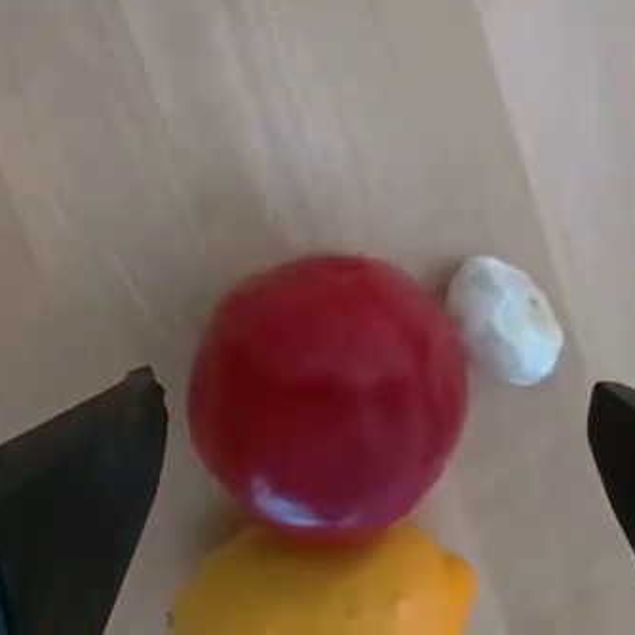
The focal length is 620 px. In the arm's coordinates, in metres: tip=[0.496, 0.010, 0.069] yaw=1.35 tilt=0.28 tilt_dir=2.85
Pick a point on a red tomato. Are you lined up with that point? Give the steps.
Red tomato: pixel (327, 392)
Where the gripper would land: (383, 383)
Offset right in the picture ≈ -0.011 m
Offset up in the picture ≈ -0.001 m
Picture right, in the arm's axes = (cos(yaw), sin(yaw)) = (cos(1.35), sin(1.35)) = (0.219, 0.976)
Picture up, in the arm's axes = (-sin(yaw), cos(yaw)) = (-0.976, 0.219)
Move = offset right * picture right + offset up * picture up = -0.011 * (0.219, 0.976) + (-0.001) * (-0.976, 0.219) = (-0.001, -0.011) m
Goal = tip + move = (0.496, 0.010) + (-0.001, -0.011) = (0.495, -0.001) m
Length of the move = sqrt((-0.001)^2 + (-0.011)^2) = 0.011 m
Lined up (within 0.02 m)? 0.011 < 0.02, so yes
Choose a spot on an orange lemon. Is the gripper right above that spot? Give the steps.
Orange lemon: pixel (326, 588)
Where the gripper would land: (383, 383)
Offset right in the picture ≈ -0.011 m
Offset up in the picture ≈ -0.053 m
Picture right, in the arm's axes = (cos(yaw), sin(yaw)) = (cos(1.35), sin(1.35)) = (0.219, 0.976)
Picture up, in the arm's axes = (-sin(yaw), cos(yaw)) = (-0.976, 0.219)
Move = offset right * picture right + offset up * picture up = -0.011 * (0.219, 0.976) + (-0.053) * (-0.976, 0.219) = (0.049, -0.022) m
Goal = tip + move = (0.496, 0.010) + (0.049, -0.022) = (0.545, -0.012) m
Length of the move = sqrt(0.049^2 + (-0.022)^2) = 0.054 m
Lined up (within 0.02 m)? 0.054 >= 0.02, so no
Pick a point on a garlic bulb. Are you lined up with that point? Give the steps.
Garlic bulb: pixel (506, 322)
Where the gripper would land: (383, 383)
Offset right in the picture ≈ 0.034 m
Offset up in the picture ≈ 0.009 m
Picture right, in the arm's axes = (cos(yaw), sin(yaw)) = (cos(1.35), sin(1.35)) = (0.219, 0.976)
Picture up, in the arm's axes = (-sin(yaw), cos(yaw)) = (-0.976, 0.219)
Move = offset right * picture right + offset up * picture up = 0.034 * (0.219, 0.976) + 0.009 * (-0.976, 0.219) = (-0.001, 0.035) m
Goal = tip + move = (0.496, 0.010) + (-0.001, 0.035) = (0.495, 0.045) m
Length of the move = sqrt((-0.001)^2 + 0.035^2) = 0.035 m
Lined up (within 0.02 m)? 0.035 >= 0.02, so no
